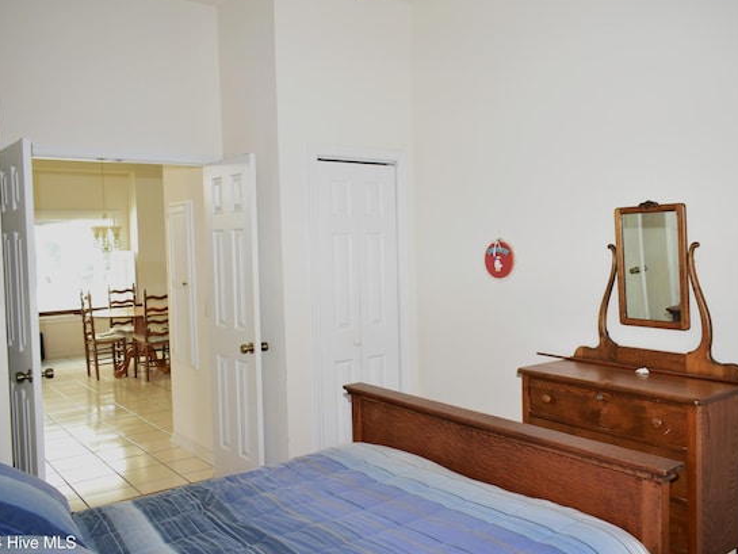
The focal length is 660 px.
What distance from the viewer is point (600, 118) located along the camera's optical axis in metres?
3.26

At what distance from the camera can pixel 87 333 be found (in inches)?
330

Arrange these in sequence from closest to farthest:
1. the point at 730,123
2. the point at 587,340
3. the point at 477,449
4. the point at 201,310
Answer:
the point at 477,449
the point at 730,123
the point at 587,340
the point at 201,310

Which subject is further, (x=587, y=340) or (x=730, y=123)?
(x=587, y=340)

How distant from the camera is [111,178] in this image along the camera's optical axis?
9.79 m

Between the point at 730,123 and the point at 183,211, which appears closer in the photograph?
the point at 730,123

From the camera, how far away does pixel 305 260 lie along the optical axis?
13.1ft

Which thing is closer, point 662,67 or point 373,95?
point 662,67

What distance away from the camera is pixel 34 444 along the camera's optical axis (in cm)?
313

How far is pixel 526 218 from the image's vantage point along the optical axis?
3681mm

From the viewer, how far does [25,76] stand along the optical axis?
369 cm

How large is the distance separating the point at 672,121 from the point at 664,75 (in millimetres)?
218

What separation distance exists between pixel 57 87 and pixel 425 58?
2.22 m

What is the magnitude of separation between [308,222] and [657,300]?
2004 mm

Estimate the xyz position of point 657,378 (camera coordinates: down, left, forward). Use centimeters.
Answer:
(45, -127, 289)

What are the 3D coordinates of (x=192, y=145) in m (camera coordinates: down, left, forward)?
(-0.83, 1.12, 4.24)

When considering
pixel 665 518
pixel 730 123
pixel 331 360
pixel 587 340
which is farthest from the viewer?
pixel 331 360

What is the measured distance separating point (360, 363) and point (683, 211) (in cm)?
217

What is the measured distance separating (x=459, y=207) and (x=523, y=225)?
548 millimetres

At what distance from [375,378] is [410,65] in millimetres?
2103

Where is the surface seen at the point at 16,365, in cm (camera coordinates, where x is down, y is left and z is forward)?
(43, 173, 330)

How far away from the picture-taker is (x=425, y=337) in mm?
4459

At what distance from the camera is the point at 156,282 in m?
9.15
